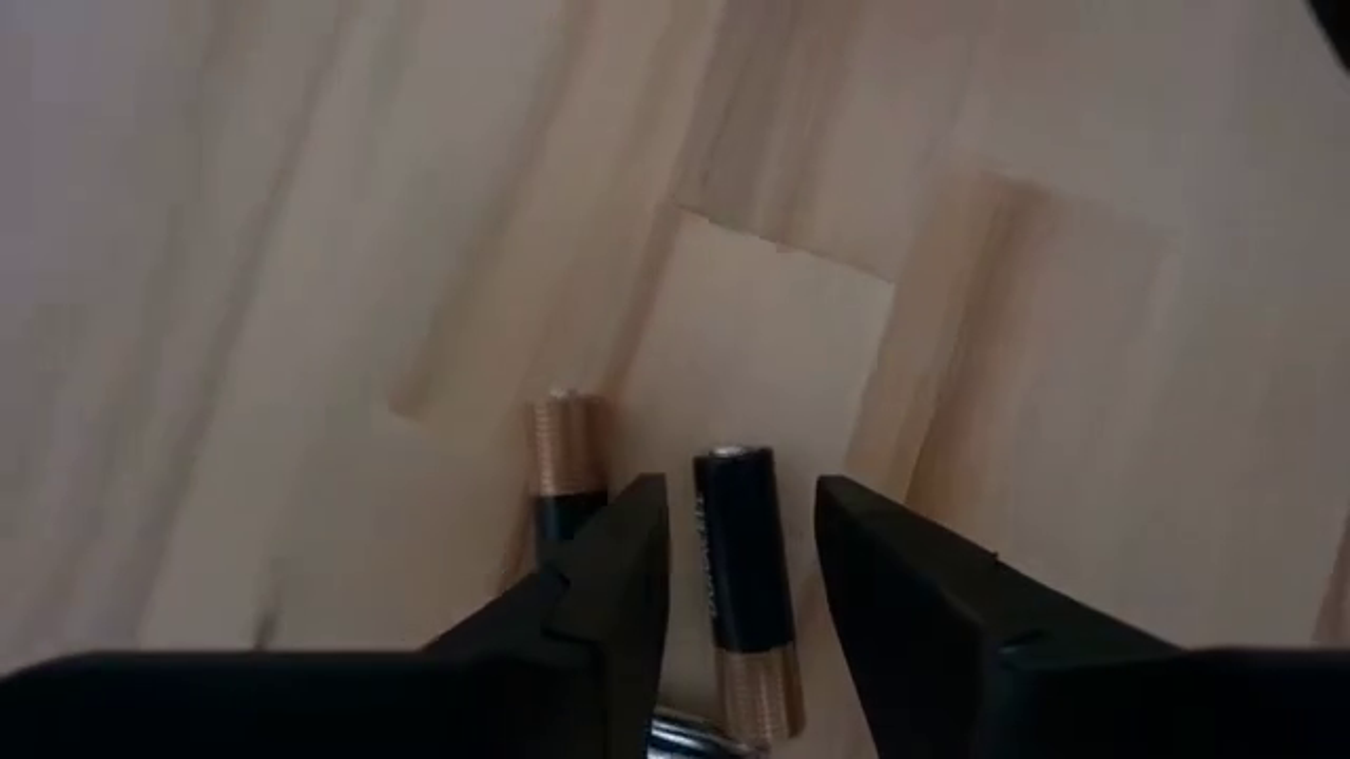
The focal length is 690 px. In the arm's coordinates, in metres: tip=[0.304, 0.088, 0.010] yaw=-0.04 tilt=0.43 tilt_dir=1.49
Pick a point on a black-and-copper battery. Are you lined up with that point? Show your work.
Black-and-copper battery: pixel (743, 591)
Where the gripper would land: (739, 502)
Error right in the image ≈ 0.001 m
Error up in the image ≈ -0.015 m
Image right, in the arm's axes = (cos(yaw), sin(yaw)) = (cos(-0.04), sin(-0.04)) = (0.999, -0.040)
Image up, in the arm's axes = (-sin(yaw), cos(yaw)) = (0.040, 0.999)
Move = error right · image right + error up · image up = 0.001 · (0.999, -0.040) + (-0.015) · (0.040, 0.999) = (0.000, -0.015) m
Target = tip + move = (0.304, 0.088) + (0.000, -0.015) = (0.304, 0.073) m
Distance to move = √(0.000² + (-0.015)²) = 0.015 m
Lined up (within 0.02 m)? 0.015 < 0.02, so yes
